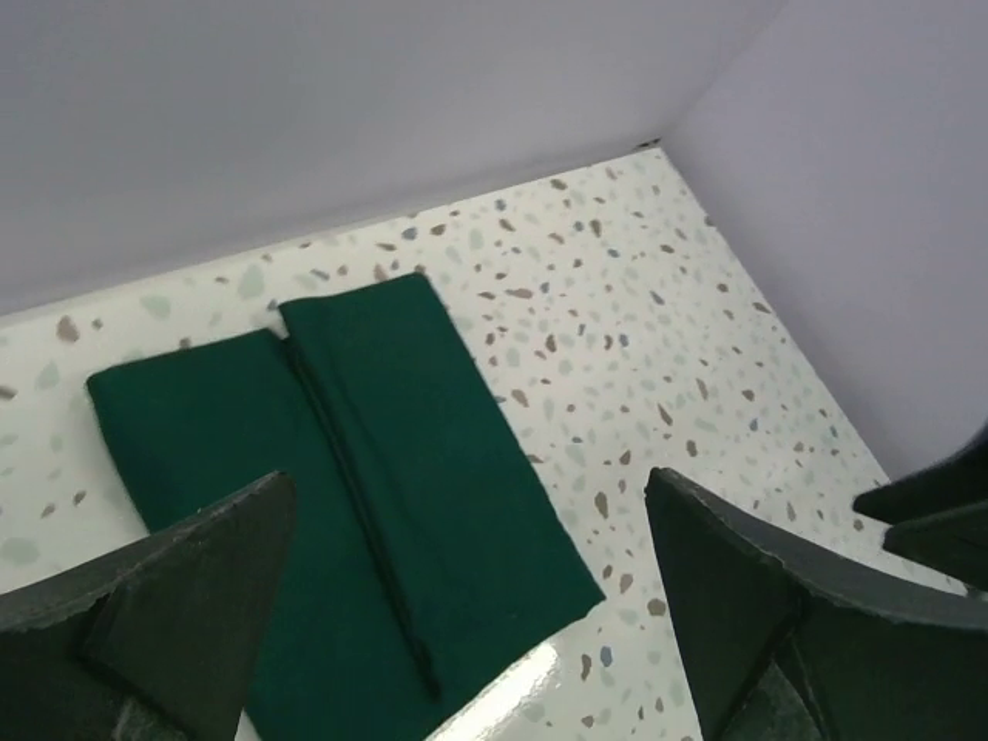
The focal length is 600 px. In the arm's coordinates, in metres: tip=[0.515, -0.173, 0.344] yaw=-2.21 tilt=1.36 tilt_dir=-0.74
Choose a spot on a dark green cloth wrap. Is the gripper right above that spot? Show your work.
Dark green cloth wrap: at (434, 567)
Spot straight below the gripper: (294, 613)
Offset right in the picture ≈ 0.089 m
Offset up in the picture ≈ 0.034 m
Picture right, in the arm's axes = (cos(yaw), sin(yaw)) = (cos(-2.21), sin(-2.21)) = (-0.597, -0.803)
Picture up, in the arm's axes = (-sin(yaw), cos(yaw)) = (0.803, -0.597)
Move = offset right * picture right + offset up * picture up = 0.089 * (-0.597, -0.803) + 0.034 * (0.803, -0.597) = (-0.026, -0.092) m
New position = tip + move = (0.515, -0.173) + (-0.026, -0.092) = (0.489, -0.265) m
Length of the move = sqrt((-0.026)^2 + (-0.092)^2) = 0.096 m
Lined up (within 0.02 m)? 0.096 >= 0.02, so no
